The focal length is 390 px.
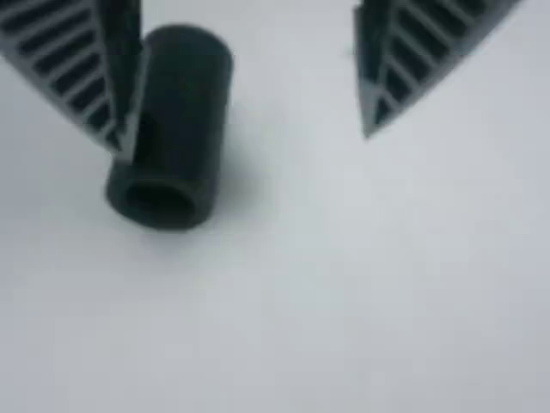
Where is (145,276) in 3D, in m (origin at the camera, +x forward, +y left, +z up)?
(0.176, 0.056, -0.034)

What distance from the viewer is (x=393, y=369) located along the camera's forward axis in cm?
19.9

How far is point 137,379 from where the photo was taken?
211mm

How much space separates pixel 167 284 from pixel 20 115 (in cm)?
8.9

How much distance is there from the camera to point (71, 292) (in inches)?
7.17

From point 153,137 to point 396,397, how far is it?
187 mm

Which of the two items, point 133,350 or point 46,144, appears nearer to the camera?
point 46,144

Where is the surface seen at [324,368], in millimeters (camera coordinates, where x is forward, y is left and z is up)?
(203, -28, -87)

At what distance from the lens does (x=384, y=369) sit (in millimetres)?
199

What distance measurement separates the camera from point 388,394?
20.8 cm

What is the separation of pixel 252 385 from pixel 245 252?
88mm

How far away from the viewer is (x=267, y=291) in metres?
0.180

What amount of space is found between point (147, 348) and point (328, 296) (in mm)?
97

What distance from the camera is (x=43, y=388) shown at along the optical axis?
0.219m

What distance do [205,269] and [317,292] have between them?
0.052m

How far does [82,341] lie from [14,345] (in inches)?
1.49

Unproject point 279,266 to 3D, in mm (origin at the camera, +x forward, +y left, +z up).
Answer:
(172, -4, -29)

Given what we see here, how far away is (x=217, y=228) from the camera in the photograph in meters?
0.164

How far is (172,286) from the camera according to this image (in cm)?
17.9
